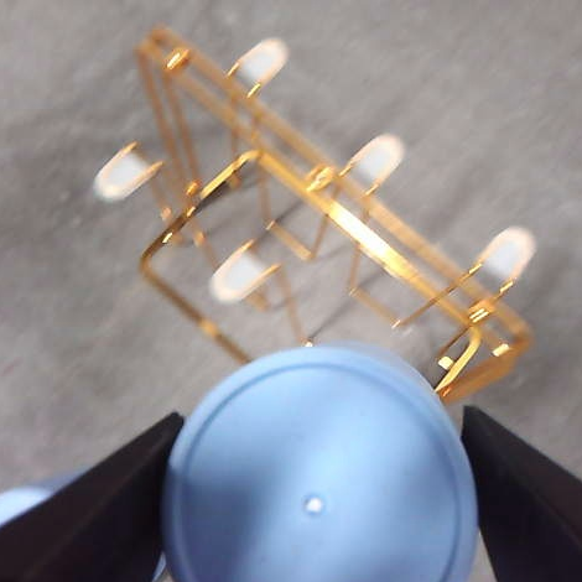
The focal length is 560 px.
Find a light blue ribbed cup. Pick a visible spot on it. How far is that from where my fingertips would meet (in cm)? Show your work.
Where the fingertips would meet: pixel (325, 429), depth ≈ 12.3 cm
Light blue ribbed cup: pixel (320, 477), depth ≈ 9.8 cm
Ahead = object depth - fingertip depth = 9.8 - 12.3 = -2.5 cm
Right of the fingertips ≈ -0.1 cm
Down from the fingertips ≈ 0.2 cm
Total distance = sqrt(ahead^2 + right^2 + down^2) = sqrt((-2.5)^2 + (-0.1)^2 + 0.2^2) = 2.5 cm
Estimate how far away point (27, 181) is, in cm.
43.0
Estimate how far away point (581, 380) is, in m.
0.395
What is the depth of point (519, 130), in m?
0.454
